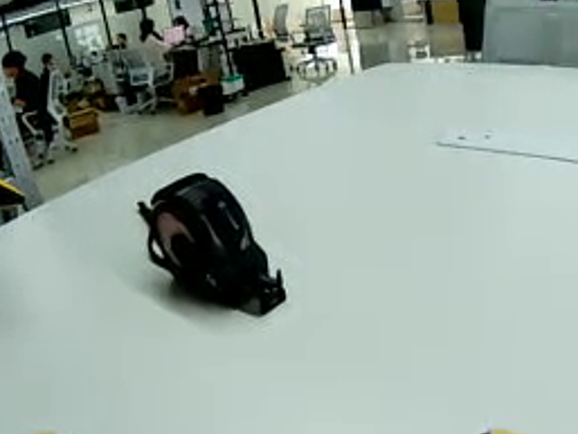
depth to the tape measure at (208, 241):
316 mm.
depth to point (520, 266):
312 mm.
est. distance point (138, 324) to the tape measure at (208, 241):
86 mm.
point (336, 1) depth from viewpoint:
5143 mm.
